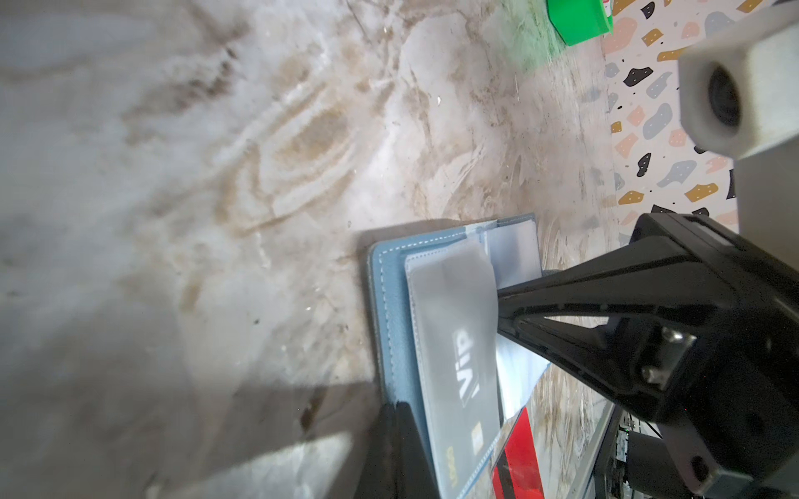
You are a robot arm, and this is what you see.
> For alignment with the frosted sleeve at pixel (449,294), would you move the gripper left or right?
right
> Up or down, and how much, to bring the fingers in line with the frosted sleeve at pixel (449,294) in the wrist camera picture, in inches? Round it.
up 1 inch
